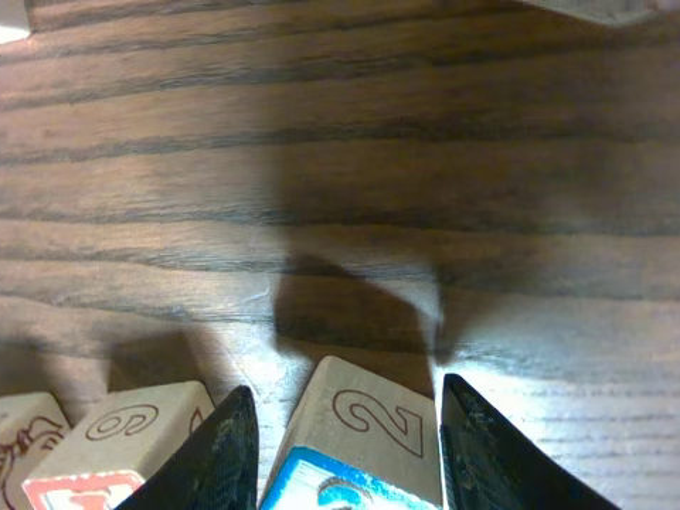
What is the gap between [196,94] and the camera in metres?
0.093

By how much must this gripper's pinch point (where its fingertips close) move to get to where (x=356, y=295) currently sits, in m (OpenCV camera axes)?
(0.004, -0.025, 0.007)

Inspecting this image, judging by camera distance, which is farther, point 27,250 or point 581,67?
point 27,250

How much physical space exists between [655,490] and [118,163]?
144mm

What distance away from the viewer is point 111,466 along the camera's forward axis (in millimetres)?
92

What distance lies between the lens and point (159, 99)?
0.309 feet

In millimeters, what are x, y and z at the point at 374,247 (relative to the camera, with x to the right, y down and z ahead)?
(7, -2, 98)

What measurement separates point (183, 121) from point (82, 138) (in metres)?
0.024

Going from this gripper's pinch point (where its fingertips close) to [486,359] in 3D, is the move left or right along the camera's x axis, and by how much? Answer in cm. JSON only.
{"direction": "right", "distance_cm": 3.4}

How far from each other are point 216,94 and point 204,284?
42mm

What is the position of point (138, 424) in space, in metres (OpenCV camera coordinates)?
(-0.046, 0.039, 0.104)

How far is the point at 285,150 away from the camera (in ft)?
0.308

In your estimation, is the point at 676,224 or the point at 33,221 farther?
the point at 33,221

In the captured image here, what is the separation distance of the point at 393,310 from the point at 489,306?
21 mm

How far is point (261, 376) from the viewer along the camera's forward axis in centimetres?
11.3

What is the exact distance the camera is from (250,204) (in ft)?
0.324

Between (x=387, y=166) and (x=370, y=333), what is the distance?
0.125 ft

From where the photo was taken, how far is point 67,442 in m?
0.104

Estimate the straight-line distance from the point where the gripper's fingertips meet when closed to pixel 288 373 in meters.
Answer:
0.021

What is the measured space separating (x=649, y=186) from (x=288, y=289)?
7.5 cm

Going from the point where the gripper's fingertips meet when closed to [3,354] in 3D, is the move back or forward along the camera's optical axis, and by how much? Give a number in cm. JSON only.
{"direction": "forward", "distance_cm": 2.8}

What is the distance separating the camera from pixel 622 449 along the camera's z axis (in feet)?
0.346

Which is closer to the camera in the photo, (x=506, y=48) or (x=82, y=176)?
(x=506, y=48)

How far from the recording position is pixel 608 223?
8.9 centimetres

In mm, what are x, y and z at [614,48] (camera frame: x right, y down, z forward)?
(48, -36, 80)
